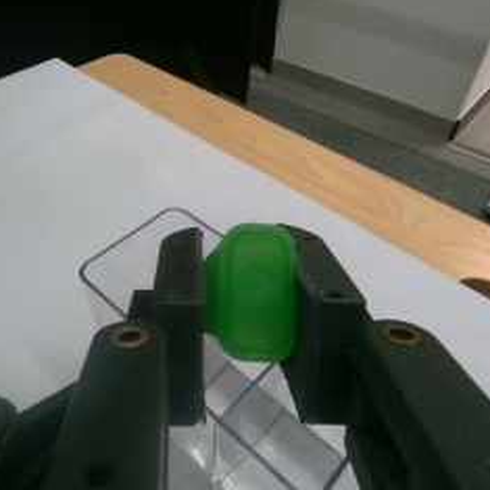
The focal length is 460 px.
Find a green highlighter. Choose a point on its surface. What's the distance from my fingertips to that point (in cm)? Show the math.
Where the fingertips would meet: pixel (233, 265), depth ~ 11.2 cm
Green highlighter: pixel (251, 261), depth ~ 8.9 cm
Ahead = object depth - fingertip depth = 8.9 - 11.2 = -2.3 cm
Right of the fingertips ~ 0.2 cm
Down from the fingertips ~ -0.2 cm
Straight-line distance = sqrt(ahead**2 + right**2 + down**2) = sqrt((-2.3)**2 + 0.2**2 + (-0.2)**2) = 2.3 cm
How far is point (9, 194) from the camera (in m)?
0.390
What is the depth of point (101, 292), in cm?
18.8
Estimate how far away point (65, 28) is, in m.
1.048
